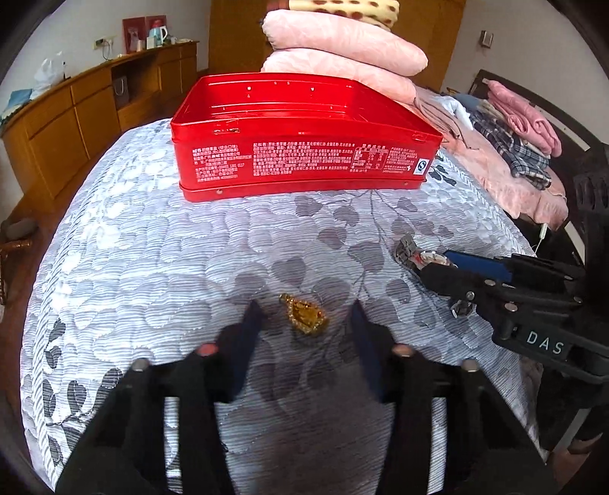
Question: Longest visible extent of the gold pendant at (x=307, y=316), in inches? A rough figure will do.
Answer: 1 inch.

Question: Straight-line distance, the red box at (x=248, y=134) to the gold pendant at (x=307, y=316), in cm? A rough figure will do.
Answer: Best guess: 12 centimetres.

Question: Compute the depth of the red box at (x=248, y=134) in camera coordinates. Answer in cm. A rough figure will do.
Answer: Somewhere near 14 centimetres.

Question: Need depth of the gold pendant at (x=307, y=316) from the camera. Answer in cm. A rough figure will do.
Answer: That's 12 centimetres.

